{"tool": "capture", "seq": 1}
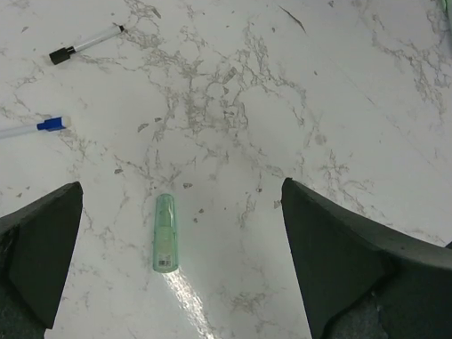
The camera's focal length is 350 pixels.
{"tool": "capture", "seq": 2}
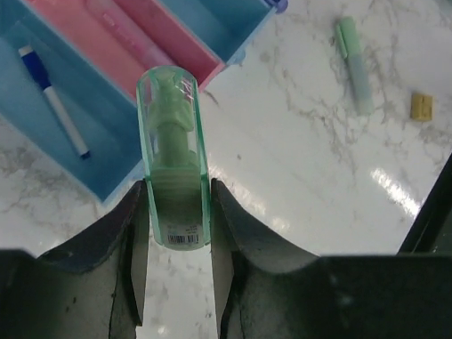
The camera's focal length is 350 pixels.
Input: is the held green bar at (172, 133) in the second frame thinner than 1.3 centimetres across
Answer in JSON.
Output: {"answer": false}
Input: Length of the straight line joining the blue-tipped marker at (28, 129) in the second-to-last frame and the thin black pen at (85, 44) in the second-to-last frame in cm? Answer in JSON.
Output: {"answer_cm": 13}
